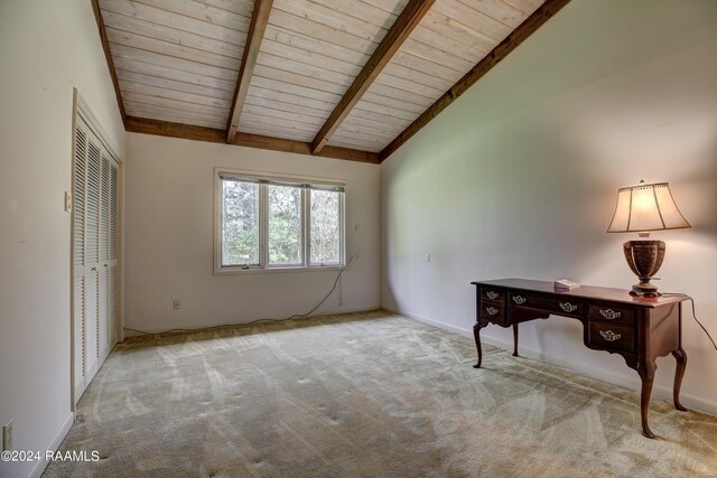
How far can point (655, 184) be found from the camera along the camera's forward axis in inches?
84.3

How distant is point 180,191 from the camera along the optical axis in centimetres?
405

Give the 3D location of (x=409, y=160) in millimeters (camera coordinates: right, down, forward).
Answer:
(711, -1094, 4703)

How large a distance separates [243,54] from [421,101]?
211 centimetres

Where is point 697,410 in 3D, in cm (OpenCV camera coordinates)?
(212, 107, 211)

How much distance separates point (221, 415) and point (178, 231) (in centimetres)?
262

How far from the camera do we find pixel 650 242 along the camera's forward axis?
203 centimetres

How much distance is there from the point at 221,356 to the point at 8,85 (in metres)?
2.52

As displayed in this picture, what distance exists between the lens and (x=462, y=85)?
378 centimetres

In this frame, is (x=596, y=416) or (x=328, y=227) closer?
(x=596, y=416)

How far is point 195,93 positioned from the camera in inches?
140

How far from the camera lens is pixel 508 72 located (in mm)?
3316

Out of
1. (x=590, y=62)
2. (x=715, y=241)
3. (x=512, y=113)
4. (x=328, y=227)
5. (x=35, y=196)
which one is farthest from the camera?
(x=328, y=227)

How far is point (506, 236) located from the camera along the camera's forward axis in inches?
130

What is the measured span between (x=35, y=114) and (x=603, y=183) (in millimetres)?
3530

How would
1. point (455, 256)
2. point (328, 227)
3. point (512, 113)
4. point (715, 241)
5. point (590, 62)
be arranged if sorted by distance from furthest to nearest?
1. point (328, 227)
2. point (455, 256)
3. point (512, 113)
4. point (590, 62)
5. point (715, 241)

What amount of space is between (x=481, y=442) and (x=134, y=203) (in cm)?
406

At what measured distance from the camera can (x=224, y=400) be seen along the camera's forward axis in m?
2.30

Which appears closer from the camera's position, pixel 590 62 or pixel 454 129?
pixel 590 62

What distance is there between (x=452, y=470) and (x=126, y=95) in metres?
4.26

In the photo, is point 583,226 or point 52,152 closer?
point 52,152

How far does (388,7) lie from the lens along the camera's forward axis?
2.85 meters

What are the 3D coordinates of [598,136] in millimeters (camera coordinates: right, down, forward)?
(1867, -801, 2619)
